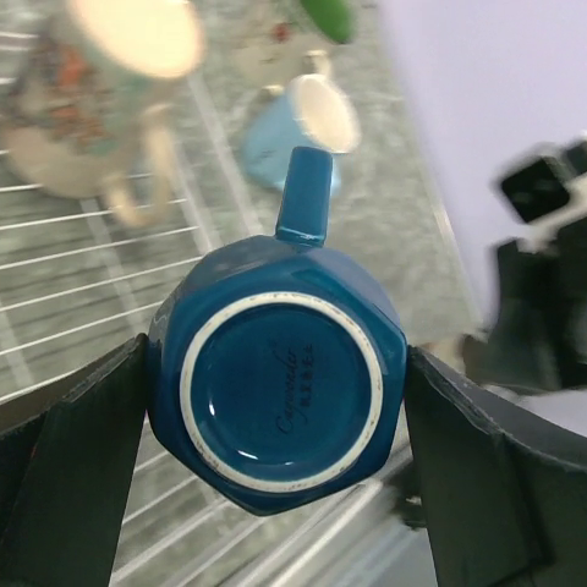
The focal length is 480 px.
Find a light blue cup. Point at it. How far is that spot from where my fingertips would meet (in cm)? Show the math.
Where the fingertips would meet: at (281, 353), depth ≈ 14.9 cm
Light blue cup: at (314, 115), depth ≈ 48.1 cm
Forward = object depth - fingertip depth = 48.1 - 14.9 = 33.2 cm
Right of the fingertips ≈ 2.1 cm
Down from the fingertips ≈ -20.0 cm
Straight-line distance = √(forward² + right² + down²) = √(33.2² + 2.1² + (-20.0)²) = 38.8 cm
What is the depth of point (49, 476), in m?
0.084
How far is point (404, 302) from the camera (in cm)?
66.5
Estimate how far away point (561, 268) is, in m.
0.287
